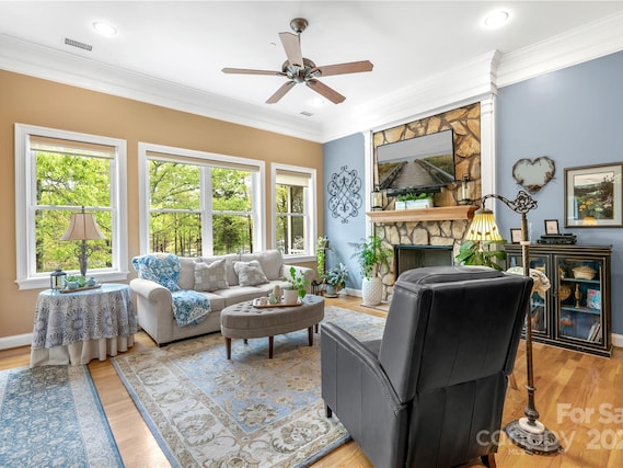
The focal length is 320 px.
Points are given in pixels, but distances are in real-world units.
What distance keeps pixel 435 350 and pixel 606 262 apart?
9.18 ft

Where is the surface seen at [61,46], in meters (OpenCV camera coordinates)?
(-2.63, -1.98, 3.49)

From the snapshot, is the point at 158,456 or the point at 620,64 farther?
the point at 620,64

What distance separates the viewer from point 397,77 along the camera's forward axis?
4303 mm

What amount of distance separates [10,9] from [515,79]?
16.9ft

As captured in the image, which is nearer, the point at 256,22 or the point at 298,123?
the point at 256,22

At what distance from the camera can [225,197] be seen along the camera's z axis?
5.16m

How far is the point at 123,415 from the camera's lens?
218 centimetres

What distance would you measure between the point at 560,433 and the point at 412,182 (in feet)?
11.5

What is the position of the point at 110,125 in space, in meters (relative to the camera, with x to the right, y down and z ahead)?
(-2.46, -1.33, 4.02)

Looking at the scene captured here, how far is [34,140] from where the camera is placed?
3554 millimetres

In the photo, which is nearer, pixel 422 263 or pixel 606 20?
pixel 606 20

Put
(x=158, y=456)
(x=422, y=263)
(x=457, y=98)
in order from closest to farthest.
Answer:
1. (x=158, y=456)
2. (x=457, y=98)
3. (x=422, y=263)

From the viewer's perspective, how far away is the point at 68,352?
3.00m

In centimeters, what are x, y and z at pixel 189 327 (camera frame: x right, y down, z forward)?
(-132, 101, 356)

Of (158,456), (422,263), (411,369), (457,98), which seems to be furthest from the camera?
(422,263)

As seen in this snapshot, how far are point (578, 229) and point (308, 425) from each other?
338 centimetres

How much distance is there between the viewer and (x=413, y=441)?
1.35 meters

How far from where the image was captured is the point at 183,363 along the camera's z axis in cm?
298

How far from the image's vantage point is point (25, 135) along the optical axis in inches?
138

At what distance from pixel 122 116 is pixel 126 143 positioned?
1.07 ft

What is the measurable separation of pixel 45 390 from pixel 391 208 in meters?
4.55

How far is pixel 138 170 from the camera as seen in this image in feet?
13.9
